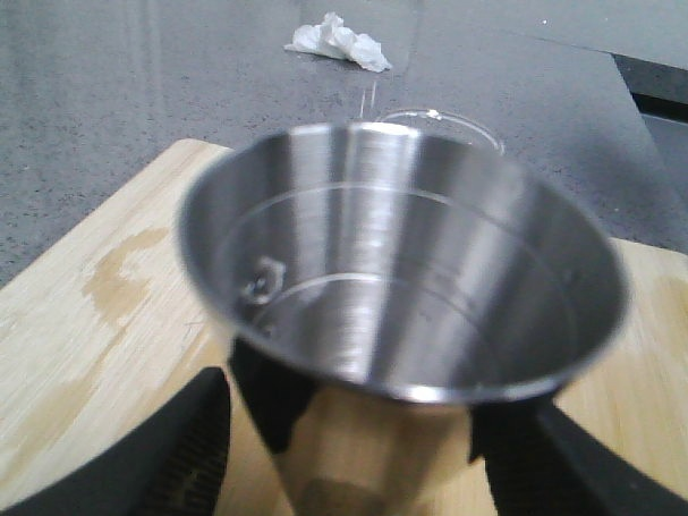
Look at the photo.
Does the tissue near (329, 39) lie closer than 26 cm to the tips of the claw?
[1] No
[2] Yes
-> [1] No
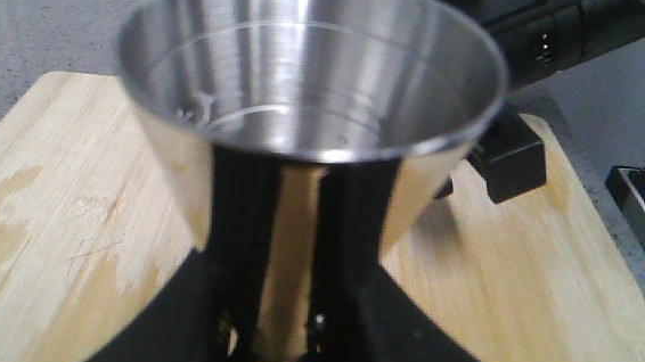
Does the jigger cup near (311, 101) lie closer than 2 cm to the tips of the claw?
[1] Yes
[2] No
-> [2] No
